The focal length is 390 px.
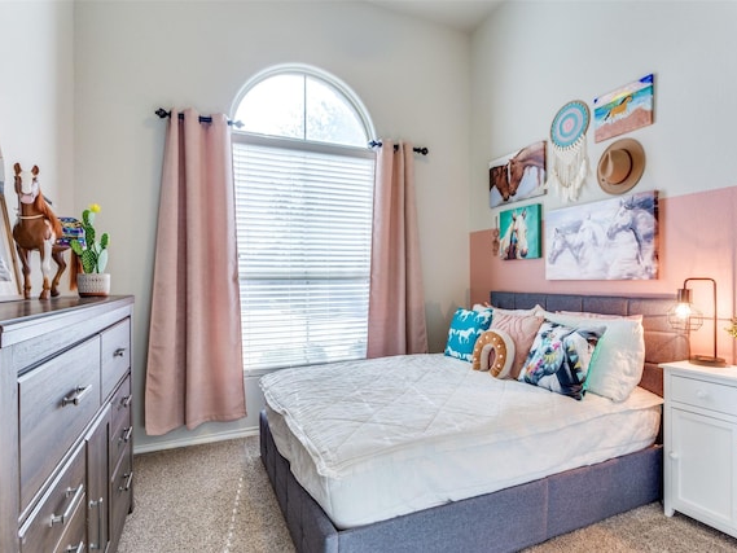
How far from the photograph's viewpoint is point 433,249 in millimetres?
3696

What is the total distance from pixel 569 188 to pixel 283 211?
2168 millimetres

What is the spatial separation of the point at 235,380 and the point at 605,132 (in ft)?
10.1

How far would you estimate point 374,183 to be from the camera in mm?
3392

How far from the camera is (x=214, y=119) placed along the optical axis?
9.34 feet

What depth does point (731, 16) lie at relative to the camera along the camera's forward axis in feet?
6.36

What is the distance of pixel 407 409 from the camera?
69.8 inches

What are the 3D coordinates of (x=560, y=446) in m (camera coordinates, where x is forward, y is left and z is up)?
(1.74, -0.86, -0.76)

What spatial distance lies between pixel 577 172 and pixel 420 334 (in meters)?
1.76

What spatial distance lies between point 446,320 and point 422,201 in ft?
3.76

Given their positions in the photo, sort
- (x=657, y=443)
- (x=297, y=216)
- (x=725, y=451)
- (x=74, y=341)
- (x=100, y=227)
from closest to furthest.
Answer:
(x=74, y=341)
(x=725, y=451)
(x=657, y=443)
(x=100, y=227)
(x=297, y=216)

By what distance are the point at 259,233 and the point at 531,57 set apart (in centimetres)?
259

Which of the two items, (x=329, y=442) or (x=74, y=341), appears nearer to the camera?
(x=74, y=341)

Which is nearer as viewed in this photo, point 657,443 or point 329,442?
point 329,442

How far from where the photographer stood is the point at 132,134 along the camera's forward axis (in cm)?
277

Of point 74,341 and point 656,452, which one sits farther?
point 656,452

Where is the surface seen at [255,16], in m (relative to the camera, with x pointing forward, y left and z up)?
(3.05, 0.87, 2.02)

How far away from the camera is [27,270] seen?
1619 millimetres

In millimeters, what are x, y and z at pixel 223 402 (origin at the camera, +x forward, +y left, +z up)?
(2895, 1065, -923)

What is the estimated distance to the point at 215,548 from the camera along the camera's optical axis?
5.75 feet

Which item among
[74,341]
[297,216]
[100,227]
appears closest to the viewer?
[74,341]

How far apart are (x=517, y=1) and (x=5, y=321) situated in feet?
13.0

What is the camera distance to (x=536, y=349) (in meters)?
2.22
